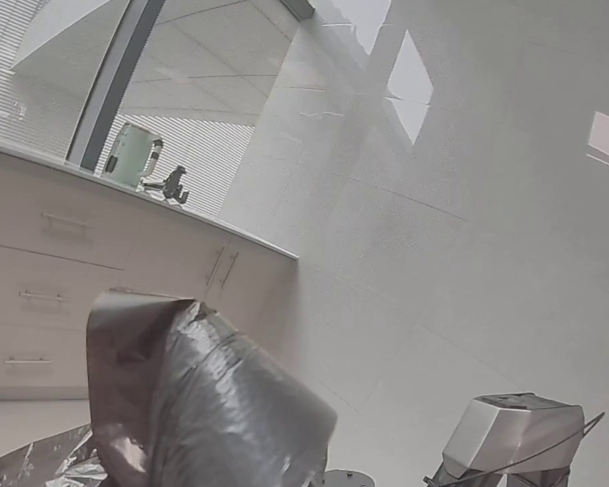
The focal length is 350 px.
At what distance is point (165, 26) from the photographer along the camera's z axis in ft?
4.20

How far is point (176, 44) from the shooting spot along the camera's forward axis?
1355 mm

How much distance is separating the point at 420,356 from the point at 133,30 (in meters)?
1.54

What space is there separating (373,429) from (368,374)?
20.2 centimetres

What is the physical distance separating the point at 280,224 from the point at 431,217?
2.151 feet

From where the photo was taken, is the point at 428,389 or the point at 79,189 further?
the point at 428,389

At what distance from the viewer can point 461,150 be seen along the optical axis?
4.396ft

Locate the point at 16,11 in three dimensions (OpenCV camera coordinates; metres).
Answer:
(-0.845, -0.857, 0.821)

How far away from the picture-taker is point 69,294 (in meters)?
0.81

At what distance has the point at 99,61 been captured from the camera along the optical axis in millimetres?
1129

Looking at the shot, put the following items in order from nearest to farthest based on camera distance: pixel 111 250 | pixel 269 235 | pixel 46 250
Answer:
pixel 46 250, pixel 111 250, pixel 269 235

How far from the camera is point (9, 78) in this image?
0.87 metres

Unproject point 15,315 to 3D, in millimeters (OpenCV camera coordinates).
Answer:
(-743, 164, 686)

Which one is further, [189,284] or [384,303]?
[384,303]

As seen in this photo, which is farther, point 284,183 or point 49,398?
point 284,183

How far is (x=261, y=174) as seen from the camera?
179.3cm

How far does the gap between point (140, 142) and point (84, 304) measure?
0.65 metres

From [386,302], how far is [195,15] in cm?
140.1

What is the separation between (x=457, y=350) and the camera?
1174 millimetres

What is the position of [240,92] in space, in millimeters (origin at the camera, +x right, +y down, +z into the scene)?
(-277, -757, 1722)

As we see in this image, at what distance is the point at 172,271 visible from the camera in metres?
1.08

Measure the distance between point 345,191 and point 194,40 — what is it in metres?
0.91

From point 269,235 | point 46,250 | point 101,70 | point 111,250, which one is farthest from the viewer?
point 269,235
